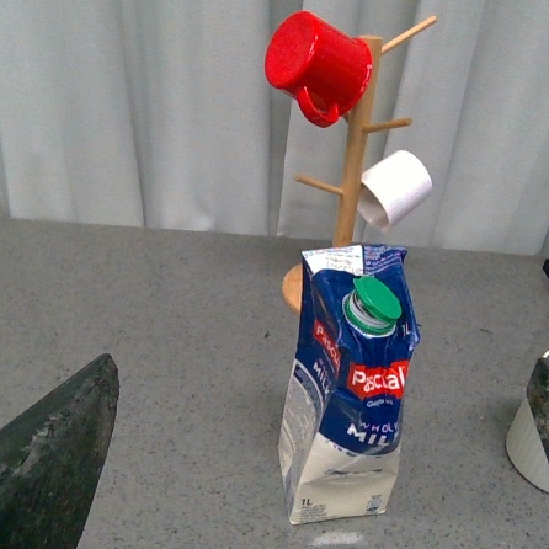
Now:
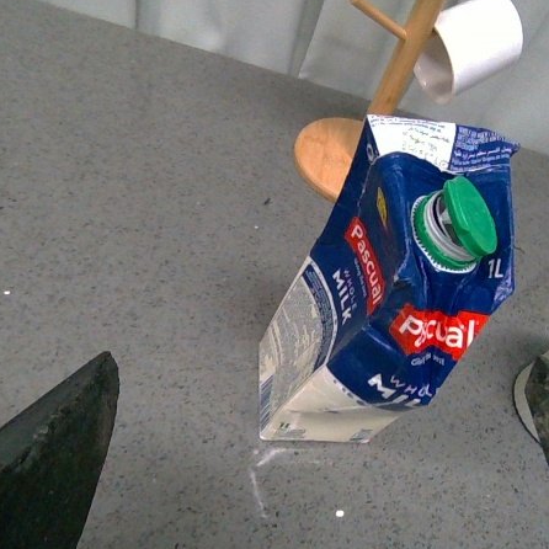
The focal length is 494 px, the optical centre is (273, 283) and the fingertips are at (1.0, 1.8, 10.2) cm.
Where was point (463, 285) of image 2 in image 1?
[389, 344]
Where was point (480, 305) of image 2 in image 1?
[402, 355]
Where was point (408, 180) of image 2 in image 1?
[334, 285]
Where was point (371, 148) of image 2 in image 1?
[308, 271]
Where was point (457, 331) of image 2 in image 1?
[393, 377]
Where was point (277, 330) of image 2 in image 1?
[287, 427]
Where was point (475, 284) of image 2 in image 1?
[397, 342]
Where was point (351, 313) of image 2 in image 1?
[329, 389]
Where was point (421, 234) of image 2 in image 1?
[350, 316]
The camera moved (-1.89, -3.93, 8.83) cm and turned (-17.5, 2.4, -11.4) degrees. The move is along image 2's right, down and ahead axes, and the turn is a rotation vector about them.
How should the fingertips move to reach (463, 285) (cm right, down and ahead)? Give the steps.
In image 1: (389, 344)
Lens distortion: small
Corrected for the turn = (389, 344) rotated by (17.5, -2.4, 11.4) degrees = (368, 213)
Disparity in x = 368 - 463 = -95 px
Pixels from centre = 368 - 273 = 95 px
Depth = (focal length × move right - pixels from centre × move ahead) / disparity = (494 × (-1.89) - 95 × 8.83) / (-95) = (-933.66 - 838.85) / (-95) = -1772.51 / (-95) = 18.7 cm
Right of the camera = (x - centre x) × depth / focal length = (463 - 273) × 18.7 / 494 = 7.2 cm
Down from the camera = (y - centre y) × depth / focal length = (285 - 283) × 18.7 / 494 = 0.1 cm
From the fingertips = (right, down, depth) - fingertips = (7.2, 0.1, 18.7) - (1.0, 1.8, 10.2) = (6.2, -1.7, 8.5) cm
Would the fingertips close on that exact spot? no
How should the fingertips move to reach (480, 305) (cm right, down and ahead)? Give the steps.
In image 1: (402, 355)
Lens distortion: small
Corrected for the turn = (402, 355) rotated by (17.5, -2.4, 11.4) degrees = (378, 226)
Disparity in x = 378 - 480 = -102 px
Pixels from centre = 378 - 273 = 105 px
Depth = (focal length × move right - pixels from centre × move ahead) / disparity = (494 × (-1.89) - 105 × 8.83) / (-102) = (-933.66 - 927.15) / (-102) = -1860.81 / (-102) = 18.2 cm
Right of the camera = (x - centre x) × depth / focal length = (480 - 273) × 18.2 / 494 = 7.6 cm
Down from the camera = (y - centre y) × depth / focal length = (305 - 283) × 18.2 / 494 = 0.8 cm
From the fingertips = (right, down, depth) - fingertips = (7.6, 0.8, 18.2) - (1.0, 1.8, 10.2) = (6.6, -1.0, 8.0) cm
Would the fingertips close on that exact spot? no
